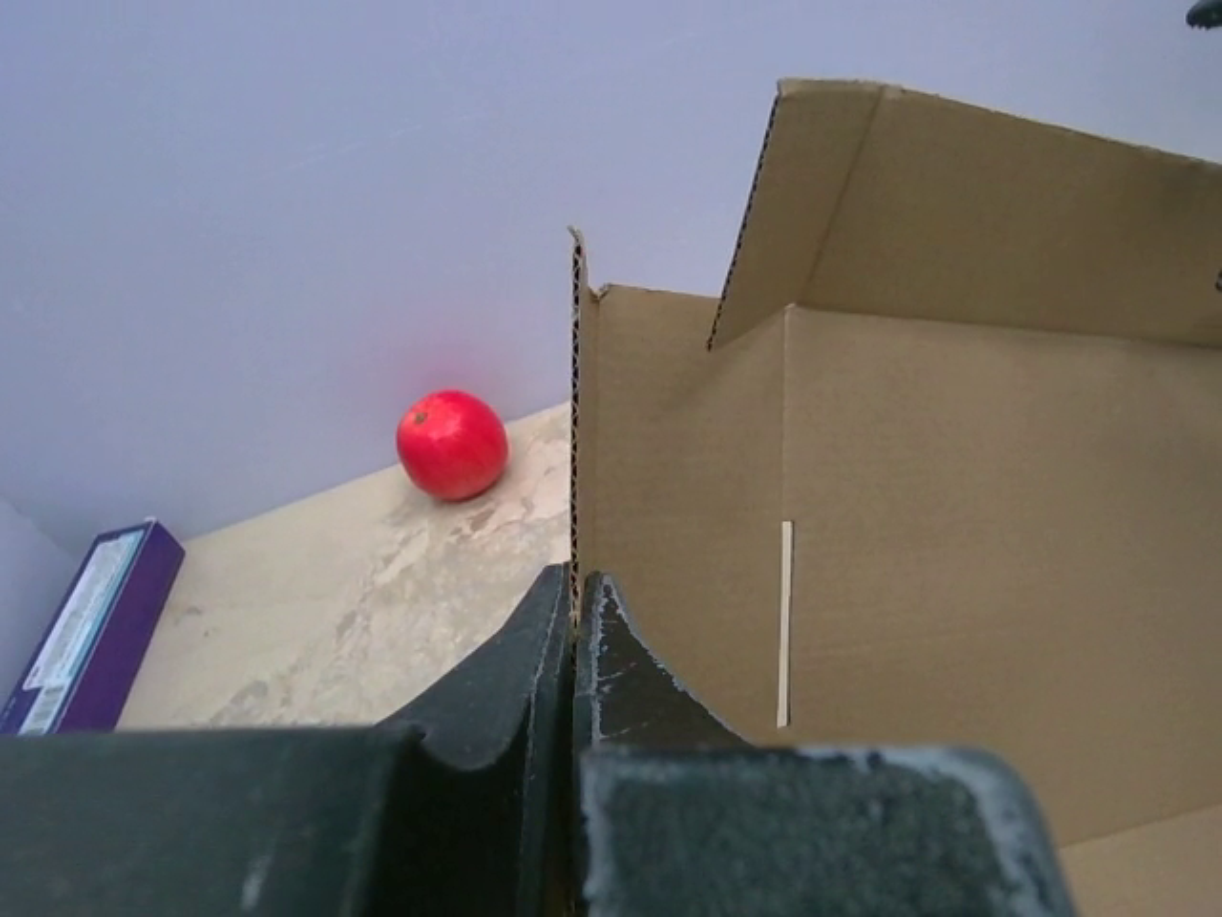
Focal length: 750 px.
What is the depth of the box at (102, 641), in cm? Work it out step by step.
Physical span ~ 6.4 cm
Endpoints: (55, 616), (141, 662)
Span in the image = sqrt((141 - 55)**2 + (662 - 616)**2) = 98 px
Depth = focal length * physical span / span in the image = 750 * 6.4 / 98 = 49.0 cm
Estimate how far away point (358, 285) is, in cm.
50.5
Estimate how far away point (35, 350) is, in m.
0.467
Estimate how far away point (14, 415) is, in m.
0.489
